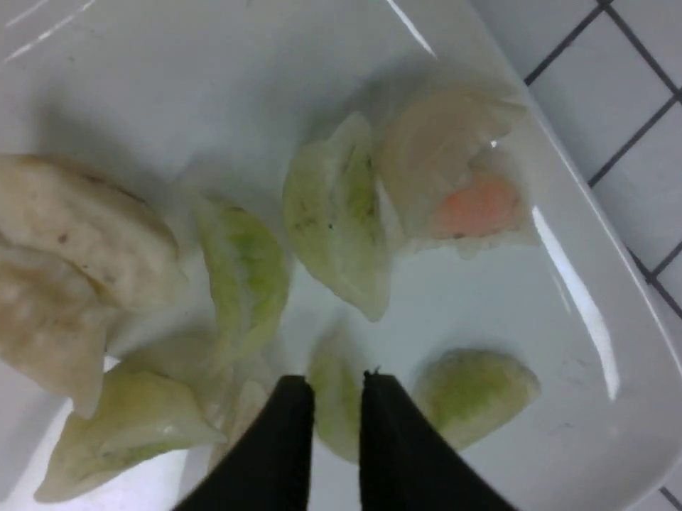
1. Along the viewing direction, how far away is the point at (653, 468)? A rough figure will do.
22 cm
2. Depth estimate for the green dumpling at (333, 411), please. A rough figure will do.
20 cm
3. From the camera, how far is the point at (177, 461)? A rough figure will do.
19 cm
